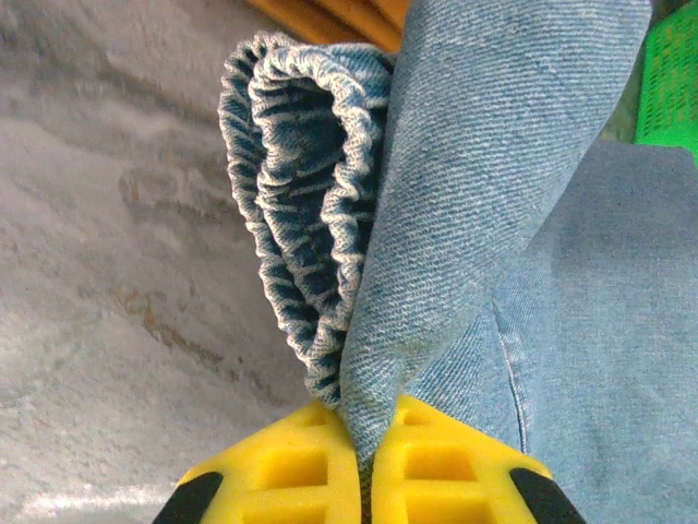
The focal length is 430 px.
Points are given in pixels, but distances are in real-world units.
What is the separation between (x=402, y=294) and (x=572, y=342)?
7.14 inches

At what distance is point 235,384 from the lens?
0.829 feet

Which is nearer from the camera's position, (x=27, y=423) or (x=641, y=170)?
(x=27, y=423)

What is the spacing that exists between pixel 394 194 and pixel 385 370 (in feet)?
0.098

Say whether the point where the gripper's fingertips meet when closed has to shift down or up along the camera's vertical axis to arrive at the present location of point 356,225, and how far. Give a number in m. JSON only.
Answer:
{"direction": "up", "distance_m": 0.042}

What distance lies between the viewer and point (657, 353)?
0.229m

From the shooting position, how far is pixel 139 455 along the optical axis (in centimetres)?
22.5

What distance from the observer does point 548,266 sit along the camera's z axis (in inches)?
8.77

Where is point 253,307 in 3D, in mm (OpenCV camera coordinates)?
(-61, 27, 260)

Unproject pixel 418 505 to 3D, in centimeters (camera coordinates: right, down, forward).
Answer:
(0.9, 3.3, 5.7)

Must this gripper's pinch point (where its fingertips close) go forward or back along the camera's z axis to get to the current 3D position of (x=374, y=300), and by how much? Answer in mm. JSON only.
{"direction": "back", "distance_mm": 20}

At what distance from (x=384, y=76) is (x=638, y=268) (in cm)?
22.7

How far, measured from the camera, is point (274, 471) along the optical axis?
0.227ft

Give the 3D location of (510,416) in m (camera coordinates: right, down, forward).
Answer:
(0.065, 0.064, 0.176)

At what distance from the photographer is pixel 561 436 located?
8.07 inches

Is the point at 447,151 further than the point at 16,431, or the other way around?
the point at 16,431

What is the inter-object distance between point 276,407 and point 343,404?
20.9 cm

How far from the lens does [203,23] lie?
24.7 centimetres

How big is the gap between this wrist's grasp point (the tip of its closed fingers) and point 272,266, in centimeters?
4.0

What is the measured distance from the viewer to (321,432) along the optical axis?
7.4 centimetres

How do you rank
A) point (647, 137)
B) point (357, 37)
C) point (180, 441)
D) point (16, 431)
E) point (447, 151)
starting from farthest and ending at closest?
point (647, 137), point (357, 37), point (180, 441), point (16, 431), point (447, 151)

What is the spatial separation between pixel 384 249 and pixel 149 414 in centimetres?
21.0

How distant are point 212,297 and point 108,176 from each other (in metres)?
0.084

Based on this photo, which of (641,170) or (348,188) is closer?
(348,188)

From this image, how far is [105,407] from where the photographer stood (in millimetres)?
218

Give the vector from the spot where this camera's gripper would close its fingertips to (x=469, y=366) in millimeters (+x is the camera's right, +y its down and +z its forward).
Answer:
(36, -2, 45)

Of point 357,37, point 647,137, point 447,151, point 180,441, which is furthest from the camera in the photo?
point 647,137
